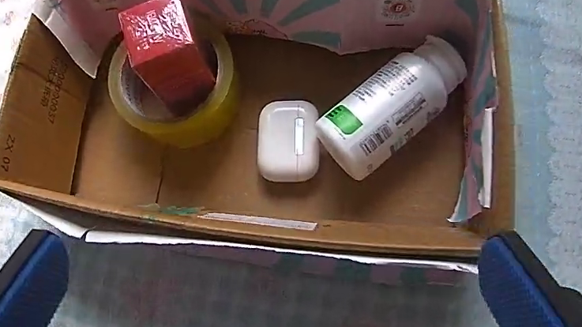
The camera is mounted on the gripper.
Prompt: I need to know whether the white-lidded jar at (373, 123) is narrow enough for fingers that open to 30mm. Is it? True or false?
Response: false

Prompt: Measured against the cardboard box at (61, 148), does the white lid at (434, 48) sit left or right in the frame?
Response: right

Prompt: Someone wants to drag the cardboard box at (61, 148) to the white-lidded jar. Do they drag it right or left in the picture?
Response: right

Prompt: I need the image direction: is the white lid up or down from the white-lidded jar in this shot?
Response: up

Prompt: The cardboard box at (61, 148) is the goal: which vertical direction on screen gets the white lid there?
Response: down

